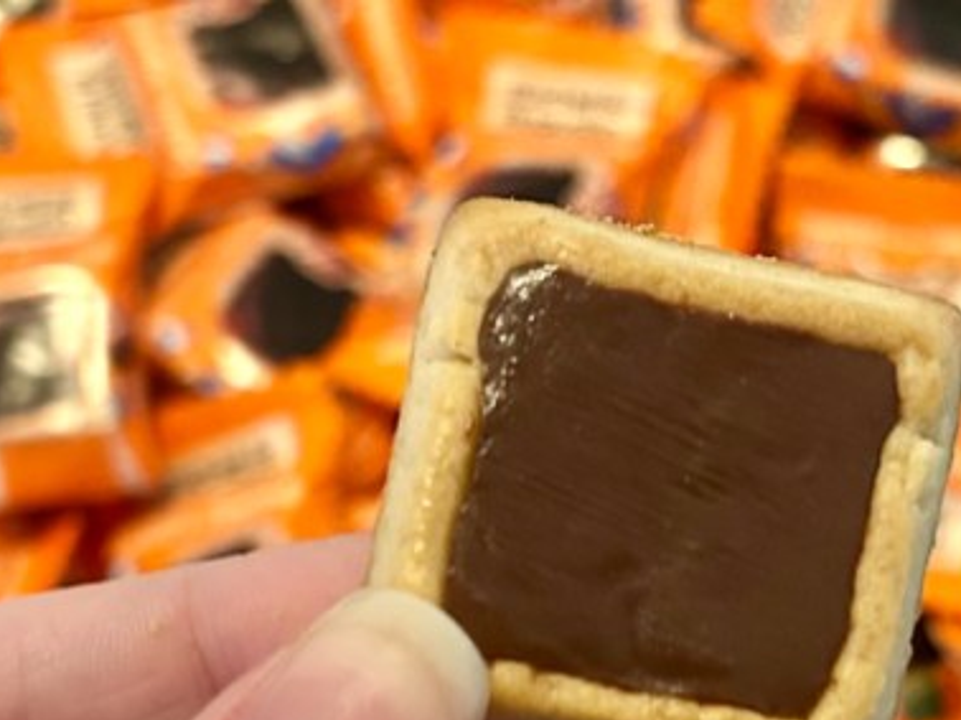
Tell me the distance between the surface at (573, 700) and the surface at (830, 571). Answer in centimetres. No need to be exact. The surface at (573, 700) and the surface at (830, 571) are 2 centimetres apart.
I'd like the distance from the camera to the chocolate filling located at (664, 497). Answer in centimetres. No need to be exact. The chocolate filling located at (664, 497) lies at roughly 18 centimetres from the camera.
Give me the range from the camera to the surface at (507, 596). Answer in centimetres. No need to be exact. The camera sees the surface at (507, 596) at a depth of 18 centimetres.
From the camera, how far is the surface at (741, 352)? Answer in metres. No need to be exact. In camera coordinates, the surface at (741, 352) has a depth of 0.18 metres.
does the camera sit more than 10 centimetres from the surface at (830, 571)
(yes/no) Yes.
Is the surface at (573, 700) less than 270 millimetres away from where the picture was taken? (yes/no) Yes.
